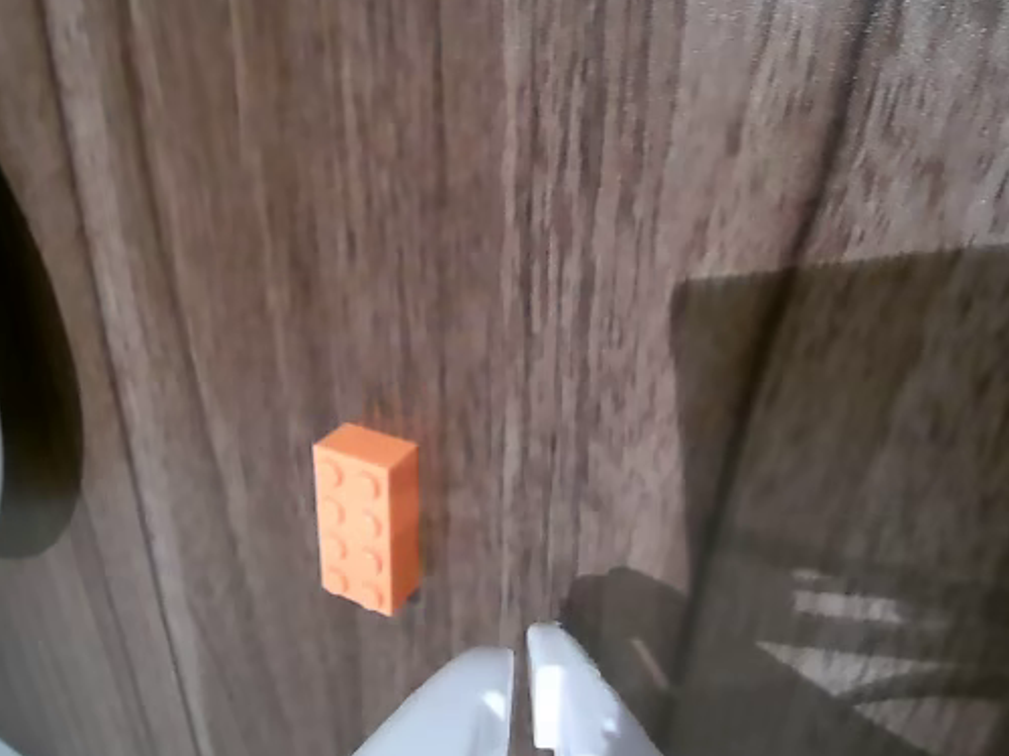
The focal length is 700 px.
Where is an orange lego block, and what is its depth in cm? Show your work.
Position in the image: (367, 469)
Edges: (365, 429), (369, 606)
Apparent size = √((369 - 365)² + (606 - 429)²) = 177 px
Real size ≈ 3.4 cm
Depth = focal length × real size / apparent size = 700 × 3.4 / 177 = 13.4 cm
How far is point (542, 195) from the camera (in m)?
0.10
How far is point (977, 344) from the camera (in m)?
0.08
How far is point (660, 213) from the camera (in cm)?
9.4
